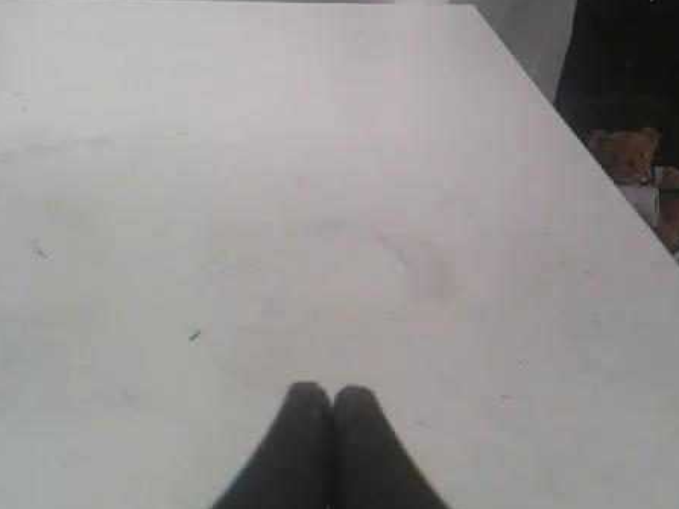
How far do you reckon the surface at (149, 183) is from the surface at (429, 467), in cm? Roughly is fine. Looks like 24 centimeters.
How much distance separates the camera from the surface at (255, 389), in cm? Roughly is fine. Approximately 32 centimeters.
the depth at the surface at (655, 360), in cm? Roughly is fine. 35 centimeters, roughly.
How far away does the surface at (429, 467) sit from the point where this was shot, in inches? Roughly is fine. I'd say 12 inches.
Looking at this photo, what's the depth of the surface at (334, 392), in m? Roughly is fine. Around 0.32 meters.
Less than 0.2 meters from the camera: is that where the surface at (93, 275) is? nope
